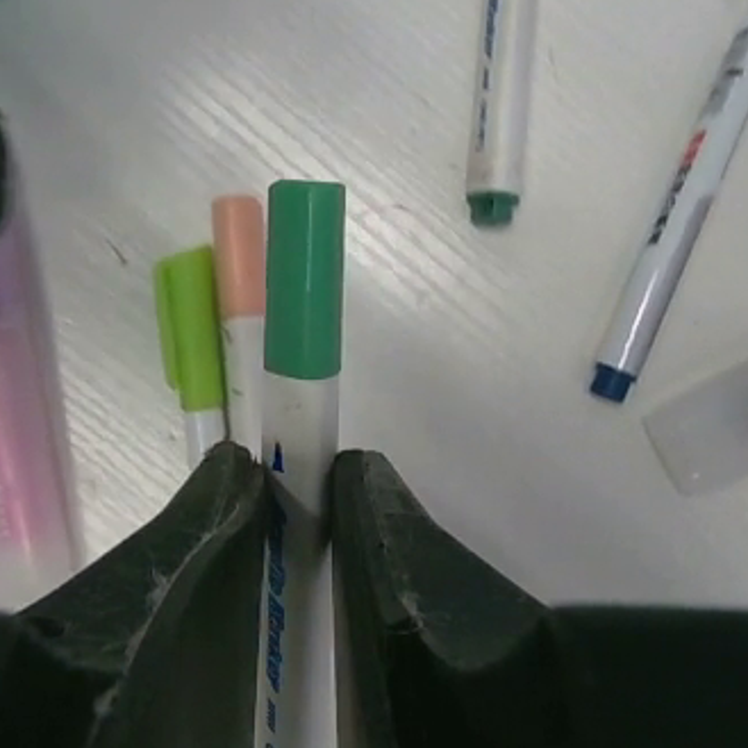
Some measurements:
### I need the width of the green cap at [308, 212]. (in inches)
0.5in

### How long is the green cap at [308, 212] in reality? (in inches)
1.2in

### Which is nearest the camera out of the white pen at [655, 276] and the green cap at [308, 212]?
the green cap

